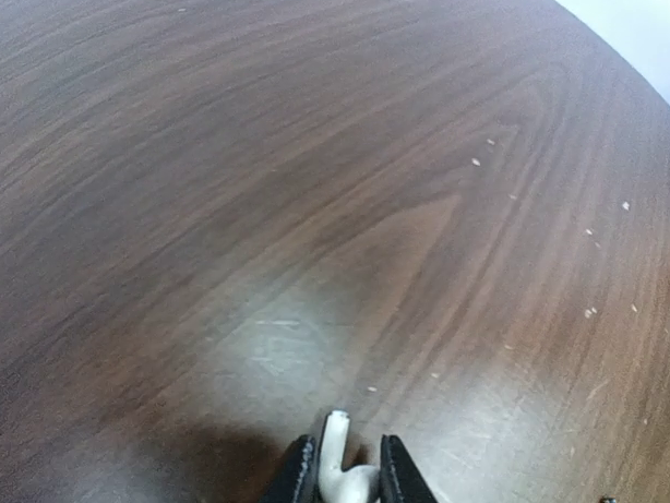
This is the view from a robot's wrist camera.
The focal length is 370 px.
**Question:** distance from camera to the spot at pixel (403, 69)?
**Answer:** I'd estimate 7.3 inches.

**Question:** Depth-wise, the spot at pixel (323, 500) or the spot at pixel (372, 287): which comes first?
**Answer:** the spot at pixel (323, 500)

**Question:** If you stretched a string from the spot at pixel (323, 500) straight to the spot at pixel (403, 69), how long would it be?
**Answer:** It comes to 8.0 inches.

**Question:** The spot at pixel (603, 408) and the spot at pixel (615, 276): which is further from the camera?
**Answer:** The spot at pixel (615, 276) is the more distant one.

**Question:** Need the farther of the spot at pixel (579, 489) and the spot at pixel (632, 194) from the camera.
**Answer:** The spot at pixel (632, 194) is the farther one.

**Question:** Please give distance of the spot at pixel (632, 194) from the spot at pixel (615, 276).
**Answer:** roughly 3.5 inches

